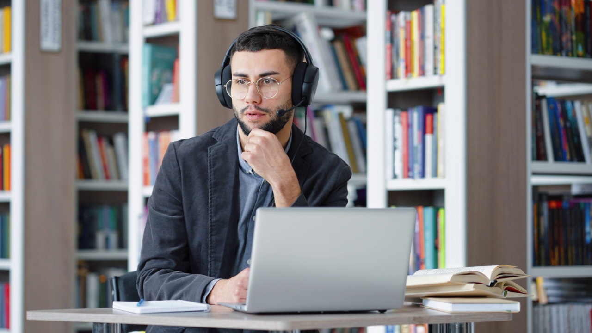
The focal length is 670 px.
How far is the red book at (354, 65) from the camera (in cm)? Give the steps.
Endpoints: (345, 34), (364, 89)
True size: about 32.1 cm
Size in the image = sqrt((364 - 345)^2 + (89 - 34)^2) = 58 px
Distance = focal length * true size / size in the image = 670 * 32.1 / 58 = 370.8 cm
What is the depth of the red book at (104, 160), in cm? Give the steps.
Endpoints: (100, 136), (107, 180)
True size: about 28.0 cm
Size in the image = sqrt((107 - 100)^2 + (180 - 136)^2) = 45 px
Distance = focal length * true size / size in the image = 670 * 28.0 / 45 = 416.9 cm
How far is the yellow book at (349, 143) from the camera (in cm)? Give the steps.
Endpoints: (341, 113), (355, 173)
True size: about 33.6 cm
Size in the image = sqrt((355 - 341)^2 + (173 - 113)^2) = 62 px
Distance = focal length * true size / size in the image = 670 * 33.6 / 62 = 363.1 cm
